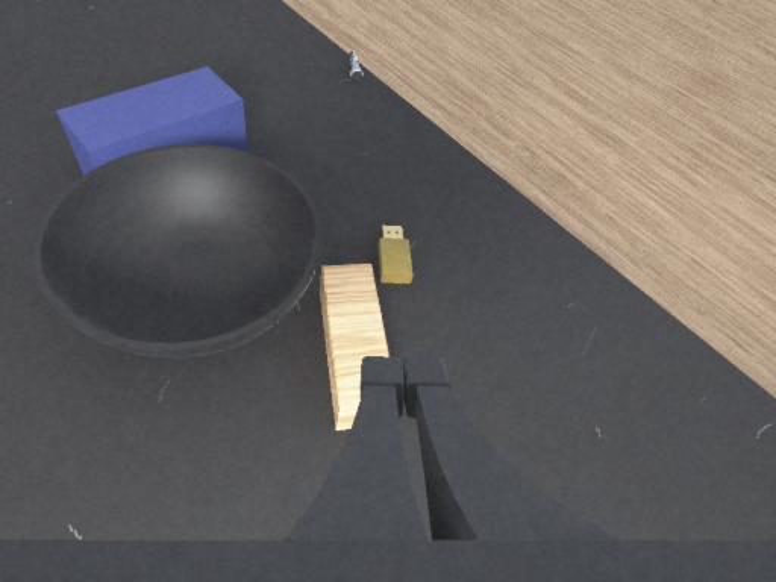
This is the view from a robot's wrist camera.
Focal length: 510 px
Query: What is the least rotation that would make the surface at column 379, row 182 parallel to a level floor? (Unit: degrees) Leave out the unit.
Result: 0
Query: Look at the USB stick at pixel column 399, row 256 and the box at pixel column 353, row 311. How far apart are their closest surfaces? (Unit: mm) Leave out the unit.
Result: 11
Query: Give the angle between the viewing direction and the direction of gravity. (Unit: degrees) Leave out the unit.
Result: 37
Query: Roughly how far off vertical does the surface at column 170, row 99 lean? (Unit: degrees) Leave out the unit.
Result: 90
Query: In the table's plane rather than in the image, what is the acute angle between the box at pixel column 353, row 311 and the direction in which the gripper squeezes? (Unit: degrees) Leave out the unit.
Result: 80
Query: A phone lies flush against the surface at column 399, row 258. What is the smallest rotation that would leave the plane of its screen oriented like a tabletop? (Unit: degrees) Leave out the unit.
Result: 0
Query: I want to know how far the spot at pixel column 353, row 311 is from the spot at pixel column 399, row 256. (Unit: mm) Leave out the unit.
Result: 61
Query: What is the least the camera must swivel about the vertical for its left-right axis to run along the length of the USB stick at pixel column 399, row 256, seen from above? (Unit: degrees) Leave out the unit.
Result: 86
